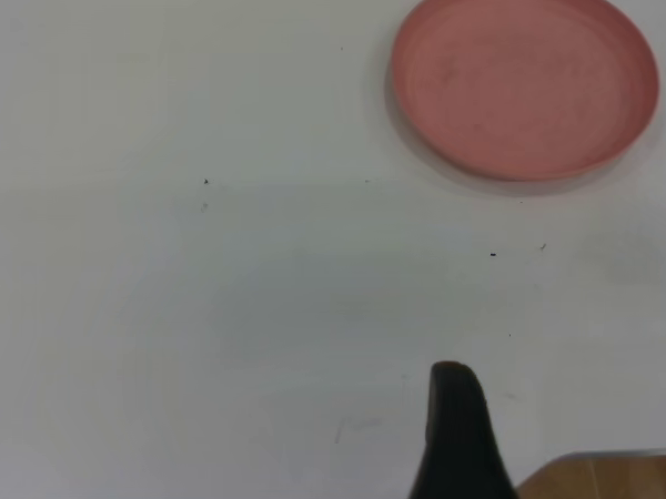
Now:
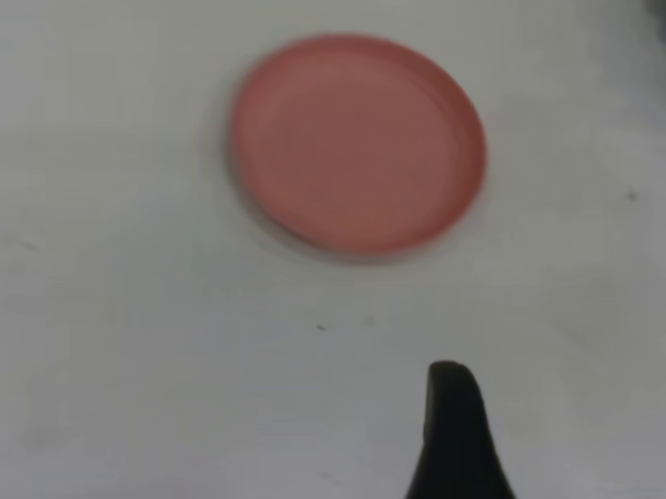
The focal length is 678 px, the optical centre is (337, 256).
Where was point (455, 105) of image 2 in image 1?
[624, 31]
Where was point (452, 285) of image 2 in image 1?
[630, 208]
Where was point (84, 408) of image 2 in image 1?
[275, 321]
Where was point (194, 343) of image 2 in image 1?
[369, 265]
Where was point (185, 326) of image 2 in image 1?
[360, 251]
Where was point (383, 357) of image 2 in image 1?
[558, 278]
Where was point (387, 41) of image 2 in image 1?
out of view
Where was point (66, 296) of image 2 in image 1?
[254, 226]
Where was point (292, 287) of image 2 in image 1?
[460, 214]
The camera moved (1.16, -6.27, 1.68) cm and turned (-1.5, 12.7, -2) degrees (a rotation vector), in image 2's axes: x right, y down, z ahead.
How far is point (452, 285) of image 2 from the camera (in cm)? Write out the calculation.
Match in image 1: (630, 208)
Lens distortion: small
Without the rotation = (630, 208) rotated by (1.5, -12.7, 2) degrees = (467, 201)
Disparity in y = 201 - 285 = -84 px
Pixels from centre = 201 - 256 = -55 px
Depth = (focal length * move down - pixels from centre * move ahead) / disparity = (678 * (-6.27) - (-55) * 1.68) / (-84) = (-4251.06 - (-92.4)) / (-84) = -4158.66 / (-84) = 49.5 cm
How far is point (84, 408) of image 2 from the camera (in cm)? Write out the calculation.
Match in image 1: (275, 321)
Lens distortion: small
Without the rotation = (275, 321) rotated by (1.5, -12.7, 2) degrees = (116, 301)
Disparity in y = 301 - 408 = -107 px
Pixels from centre = 301 - 256 = 45 px
Depth = (focal length * move down - pixels from centre * move ahead) / disparity = (678 * (-6.27) - 45 * 1.68) / (-107) = (-4251.06 - 75.6) / (-107) = -4326.66 / (-107) = 40.4 cm
